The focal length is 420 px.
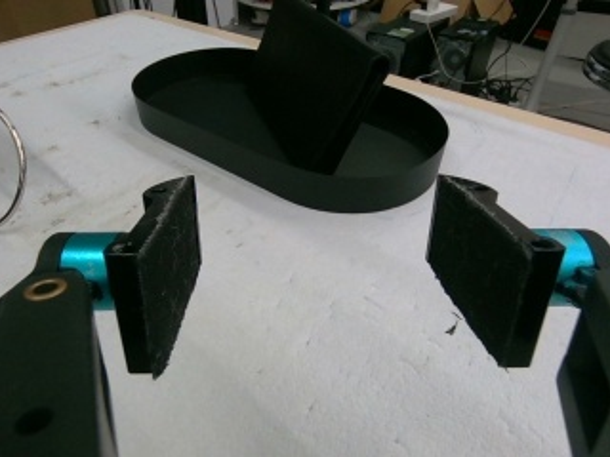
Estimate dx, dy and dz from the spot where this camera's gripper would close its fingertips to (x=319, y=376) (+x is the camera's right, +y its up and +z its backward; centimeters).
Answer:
(0.4, -6.0, -8.0)

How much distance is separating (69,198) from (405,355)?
0.817ft

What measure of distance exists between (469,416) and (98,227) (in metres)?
0.239

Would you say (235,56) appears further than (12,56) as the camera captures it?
No

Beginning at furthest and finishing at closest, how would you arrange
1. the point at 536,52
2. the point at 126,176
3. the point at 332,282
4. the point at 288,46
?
1. the point at 536,52
2. the point at 288,46
3. the point at 126,176
4. the point at 332,282

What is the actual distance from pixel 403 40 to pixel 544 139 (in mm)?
1290

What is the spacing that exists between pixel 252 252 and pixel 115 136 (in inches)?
7.77

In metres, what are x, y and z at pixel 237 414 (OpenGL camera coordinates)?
(-0.030, -0.081, -0.178)

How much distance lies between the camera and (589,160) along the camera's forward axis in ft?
1.111

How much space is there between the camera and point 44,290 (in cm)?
6.9

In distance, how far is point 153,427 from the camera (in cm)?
17.2

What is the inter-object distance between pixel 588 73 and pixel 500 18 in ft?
5.401

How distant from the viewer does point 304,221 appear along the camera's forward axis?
10.85 inches

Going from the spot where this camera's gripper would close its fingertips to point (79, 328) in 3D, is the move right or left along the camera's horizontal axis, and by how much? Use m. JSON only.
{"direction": "left", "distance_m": 0.037}

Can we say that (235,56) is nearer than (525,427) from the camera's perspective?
No

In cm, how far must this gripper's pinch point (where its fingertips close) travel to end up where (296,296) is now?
11.9

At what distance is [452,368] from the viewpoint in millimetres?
197

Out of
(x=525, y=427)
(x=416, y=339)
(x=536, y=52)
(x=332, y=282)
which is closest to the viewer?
(x=525, y=427)

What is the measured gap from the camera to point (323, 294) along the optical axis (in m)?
0.229

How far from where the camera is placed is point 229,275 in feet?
0.781

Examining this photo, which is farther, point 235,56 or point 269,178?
point 235,56

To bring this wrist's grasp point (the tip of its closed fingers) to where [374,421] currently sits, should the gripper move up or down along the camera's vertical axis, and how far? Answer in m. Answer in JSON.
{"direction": "down", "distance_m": 0.074}

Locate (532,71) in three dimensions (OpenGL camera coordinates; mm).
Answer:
(1111, 770, -2081)

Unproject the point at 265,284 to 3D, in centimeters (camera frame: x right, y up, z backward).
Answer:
(-2.2, -3.2, -23.4)

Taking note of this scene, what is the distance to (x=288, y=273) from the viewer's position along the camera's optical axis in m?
0.240

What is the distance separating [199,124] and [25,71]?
10.56 inches

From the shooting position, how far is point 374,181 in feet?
0.875
